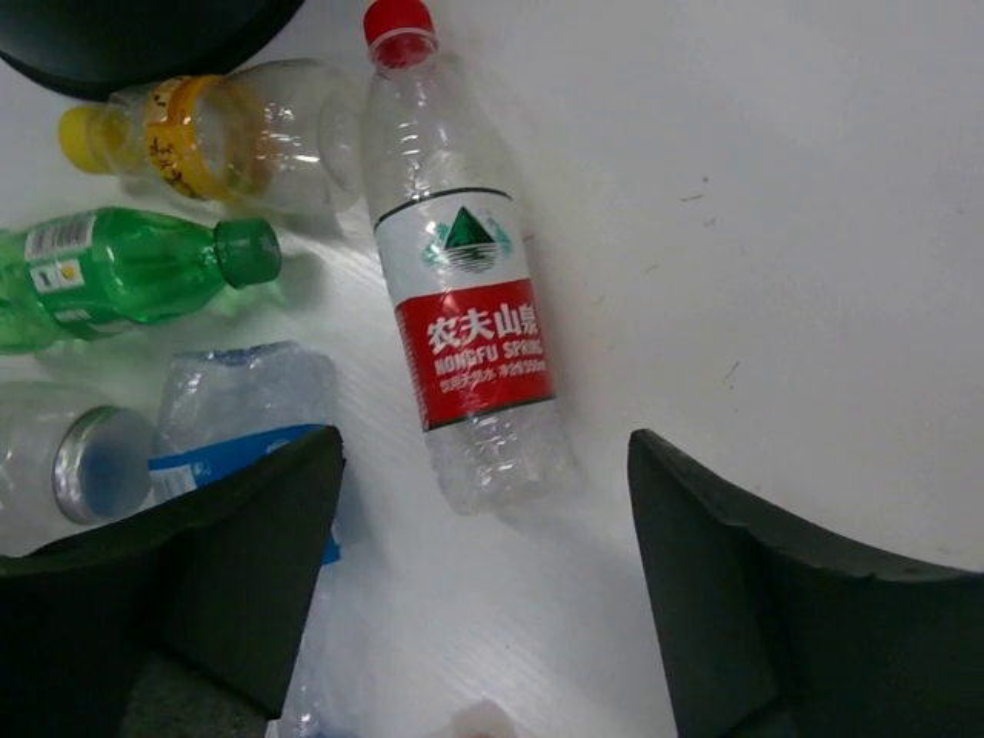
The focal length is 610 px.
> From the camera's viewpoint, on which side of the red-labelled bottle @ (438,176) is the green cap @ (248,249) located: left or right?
left
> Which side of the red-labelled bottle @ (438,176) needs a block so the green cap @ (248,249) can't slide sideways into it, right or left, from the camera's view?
left
